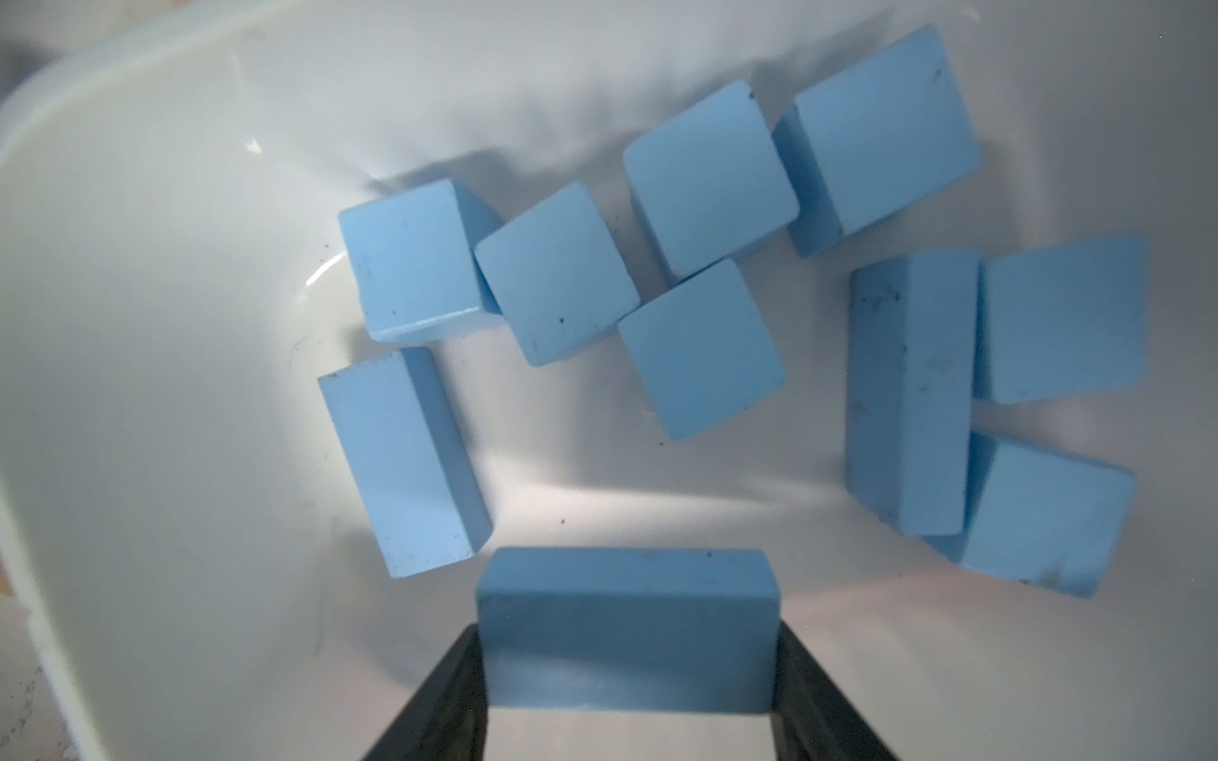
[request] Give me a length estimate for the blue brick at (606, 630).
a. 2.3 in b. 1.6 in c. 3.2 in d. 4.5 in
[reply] a
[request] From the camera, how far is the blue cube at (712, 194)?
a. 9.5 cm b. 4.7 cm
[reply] a
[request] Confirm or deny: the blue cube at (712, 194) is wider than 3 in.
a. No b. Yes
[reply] a
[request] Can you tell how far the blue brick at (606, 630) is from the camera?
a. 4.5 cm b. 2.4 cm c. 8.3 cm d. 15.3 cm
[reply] c
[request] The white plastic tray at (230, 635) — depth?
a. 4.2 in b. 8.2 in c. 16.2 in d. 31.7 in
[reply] a
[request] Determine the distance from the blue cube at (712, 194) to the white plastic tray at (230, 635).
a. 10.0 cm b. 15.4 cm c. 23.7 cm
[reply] b
